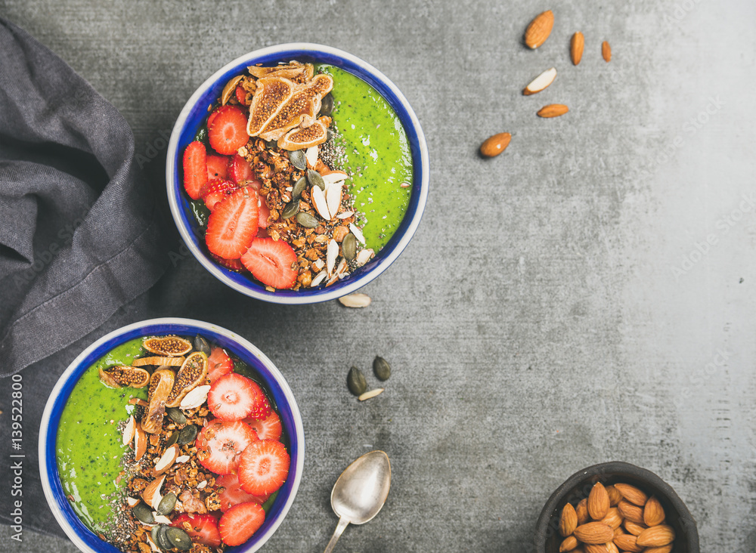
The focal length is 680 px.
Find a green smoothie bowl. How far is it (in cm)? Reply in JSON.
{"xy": [297, 174], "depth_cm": 37.3}
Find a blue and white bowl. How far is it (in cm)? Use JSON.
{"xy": [199, 115], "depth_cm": 38.0}
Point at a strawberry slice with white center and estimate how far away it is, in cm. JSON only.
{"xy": [233, 224], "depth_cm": 36.5}
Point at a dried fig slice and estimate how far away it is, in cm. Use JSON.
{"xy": [157, 400], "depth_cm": 37.6}
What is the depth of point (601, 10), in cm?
46.7
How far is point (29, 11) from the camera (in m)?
0.450
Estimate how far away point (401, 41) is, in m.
0.460
